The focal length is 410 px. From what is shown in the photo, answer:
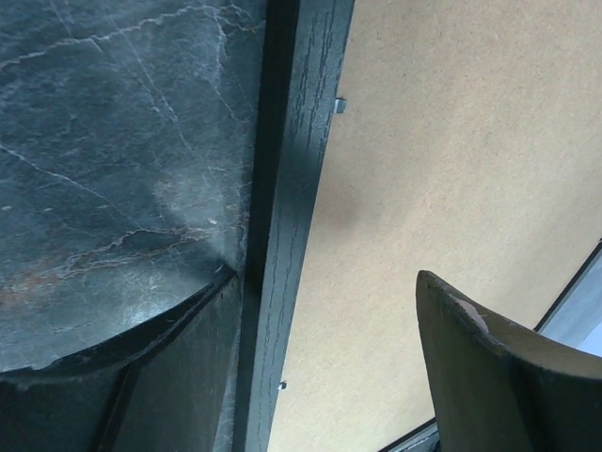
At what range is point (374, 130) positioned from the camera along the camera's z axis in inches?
5.04

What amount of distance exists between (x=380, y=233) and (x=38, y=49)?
0.124 meters

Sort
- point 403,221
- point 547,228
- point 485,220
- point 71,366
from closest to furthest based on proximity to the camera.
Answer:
1. point 71,366
2. point 403,221
3. point 485,220
4. point 547,228

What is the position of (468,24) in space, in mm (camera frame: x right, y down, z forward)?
(51, -61, 119)

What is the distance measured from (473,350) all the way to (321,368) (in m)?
0.143

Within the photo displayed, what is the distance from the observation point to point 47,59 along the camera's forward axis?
0.085 metres

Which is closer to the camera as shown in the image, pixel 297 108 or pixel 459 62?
pixel 297 108

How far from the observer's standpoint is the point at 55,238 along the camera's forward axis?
4.32 inches

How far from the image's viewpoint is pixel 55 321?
12.6 centimetres

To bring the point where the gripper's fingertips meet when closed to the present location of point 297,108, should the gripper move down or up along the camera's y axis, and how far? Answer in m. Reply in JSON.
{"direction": "up", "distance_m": 0.050}

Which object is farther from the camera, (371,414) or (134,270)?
(371,414)

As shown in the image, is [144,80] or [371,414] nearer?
[144,80]

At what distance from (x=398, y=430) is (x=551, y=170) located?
301 mm

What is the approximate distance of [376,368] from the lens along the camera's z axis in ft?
0.844

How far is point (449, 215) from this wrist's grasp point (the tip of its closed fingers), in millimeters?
73

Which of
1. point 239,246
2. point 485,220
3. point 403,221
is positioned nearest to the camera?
point 239,246

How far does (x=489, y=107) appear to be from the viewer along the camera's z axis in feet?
0.488

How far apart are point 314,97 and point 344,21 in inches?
0.77

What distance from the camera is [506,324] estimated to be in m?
0.088

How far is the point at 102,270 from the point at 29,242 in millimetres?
21

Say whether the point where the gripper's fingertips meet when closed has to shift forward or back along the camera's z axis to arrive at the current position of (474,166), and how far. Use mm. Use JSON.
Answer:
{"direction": "forward", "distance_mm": 19}

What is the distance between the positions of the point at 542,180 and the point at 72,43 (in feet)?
0.704

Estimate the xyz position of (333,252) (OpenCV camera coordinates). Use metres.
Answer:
(0.013, 0.010, 0.158)

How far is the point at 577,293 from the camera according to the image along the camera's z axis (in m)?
0.452

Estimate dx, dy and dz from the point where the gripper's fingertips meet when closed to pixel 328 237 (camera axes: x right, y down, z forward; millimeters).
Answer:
(1, -15, 2)

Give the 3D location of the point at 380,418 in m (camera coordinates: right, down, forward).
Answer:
(0.067, 0.161, 0.334)

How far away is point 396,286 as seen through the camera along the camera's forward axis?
20.1 centimetres
